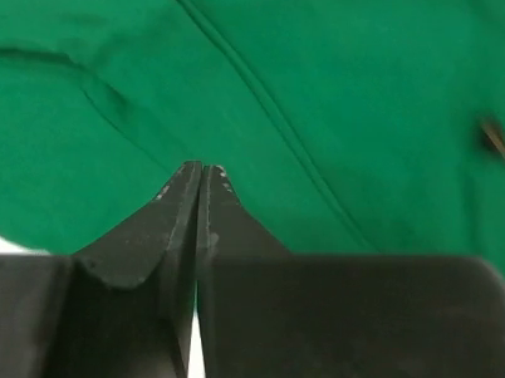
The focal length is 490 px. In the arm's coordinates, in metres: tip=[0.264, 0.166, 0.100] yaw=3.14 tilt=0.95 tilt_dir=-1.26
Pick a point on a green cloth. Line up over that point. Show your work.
Green cloth: at (38, 44)
Going straight down, the gripper lands at: (283, 159)
Gap right in the picture ≈ -0.142 m
Gap up in the picture ≈ 0.061 m
Picture right, in the arm's axes = (cos(yaw), sin(yaw)) = (cos(3.14), sin(3.14)) = (-1.000, 0.002)
Picture up, in the arm's axes = (-sin(yaw), cos(yaw)) = (-0.002, -1.000)
Move = gap right × picture right + gap up × picture up = -0.142 × (-1.000, 0.002) + 0.061 × (-0.002, -1.000) = (0.142, -0.061) m
New position = tip + move = (0.264, 0.166) + (0.142, -0.061) = (0.406, 0.105) m
Length of the move = √(0.142² + (-0.061)²) = 0.155 m
Lined up before the move (within 0.02 m)? 0.155 ≥ 0.02, so no
